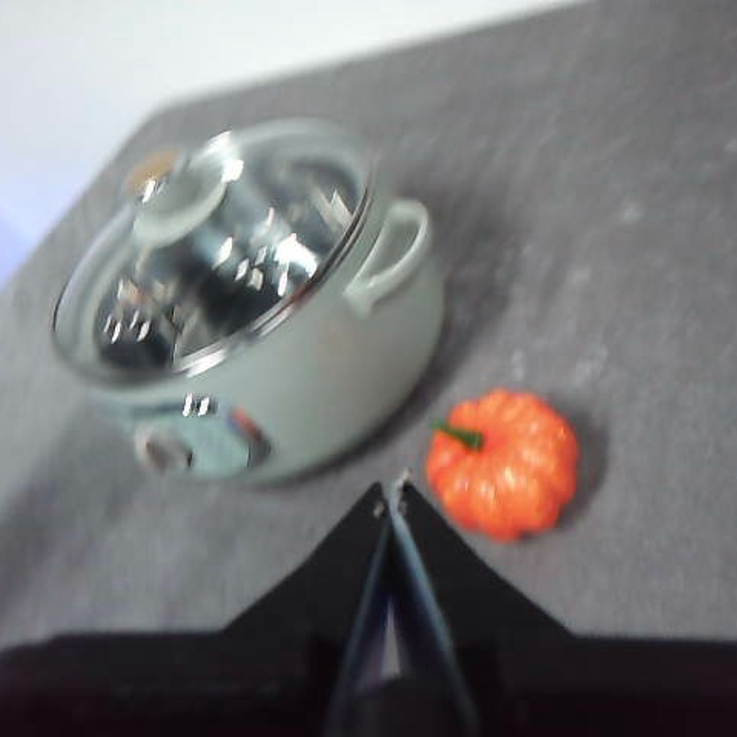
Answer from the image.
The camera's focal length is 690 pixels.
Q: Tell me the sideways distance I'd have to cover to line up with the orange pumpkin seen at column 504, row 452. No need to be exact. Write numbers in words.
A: right: six centimetres
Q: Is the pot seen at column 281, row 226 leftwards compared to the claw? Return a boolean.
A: true
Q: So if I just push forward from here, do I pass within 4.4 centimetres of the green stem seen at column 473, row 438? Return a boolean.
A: false
